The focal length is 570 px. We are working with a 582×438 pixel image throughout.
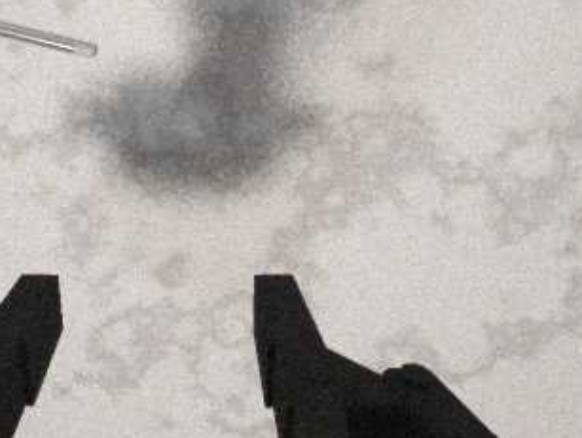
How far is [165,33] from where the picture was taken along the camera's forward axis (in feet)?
0.971

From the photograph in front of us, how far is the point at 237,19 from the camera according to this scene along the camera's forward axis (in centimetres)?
29.8

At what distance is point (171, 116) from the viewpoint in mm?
318

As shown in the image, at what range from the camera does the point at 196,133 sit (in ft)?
1.067

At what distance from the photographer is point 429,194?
0.362 metres

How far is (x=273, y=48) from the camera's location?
1.012ft
